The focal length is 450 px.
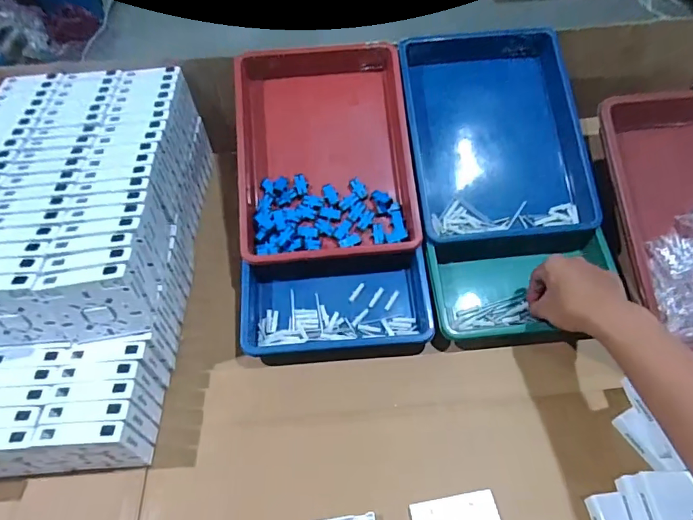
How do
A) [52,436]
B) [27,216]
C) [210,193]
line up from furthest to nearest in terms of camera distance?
[210,193] → [27,216] → [52,436]

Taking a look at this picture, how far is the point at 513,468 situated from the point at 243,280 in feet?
1.255

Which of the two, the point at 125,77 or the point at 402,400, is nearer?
the point at 402,400

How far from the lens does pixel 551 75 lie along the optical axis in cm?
64.4

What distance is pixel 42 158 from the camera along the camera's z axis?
55.0 centimetres

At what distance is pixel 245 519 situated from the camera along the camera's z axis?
0.470m

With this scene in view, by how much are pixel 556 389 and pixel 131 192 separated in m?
0.546

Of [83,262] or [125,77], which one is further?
[125,77]

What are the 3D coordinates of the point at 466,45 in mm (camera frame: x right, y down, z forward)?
(178, -319, 665)

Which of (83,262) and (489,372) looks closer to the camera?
(83,262)

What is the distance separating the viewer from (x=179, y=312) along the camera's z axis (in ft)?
1.940

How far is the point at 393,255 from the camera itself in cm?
60.6

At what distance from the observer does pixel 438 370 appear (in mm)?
546

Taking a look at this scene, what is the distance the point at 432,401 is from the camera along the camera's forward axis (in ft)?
1.747

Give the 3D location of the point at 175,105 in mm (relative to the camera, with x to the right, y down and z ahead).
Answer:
(-237, -214, 622)

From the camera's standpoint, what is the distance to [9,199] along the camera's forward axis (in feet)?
1.675

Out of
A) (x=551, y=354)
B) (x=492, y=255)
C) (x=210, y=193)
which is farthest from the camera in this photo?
(x=210, y=193)

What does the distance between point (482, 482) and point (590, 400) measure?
162 millimetres

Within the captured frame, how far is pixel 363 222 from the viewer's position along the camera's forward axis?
61.6cm

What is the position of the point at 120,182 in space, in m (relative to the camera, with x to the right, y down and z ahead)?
(-0.262, -0.090, 0.520)

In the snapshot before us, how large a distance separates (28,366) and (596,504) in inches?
23.71

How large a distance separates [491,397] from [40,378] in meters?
0.501

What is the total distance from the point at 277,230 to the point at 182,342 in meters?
0.193
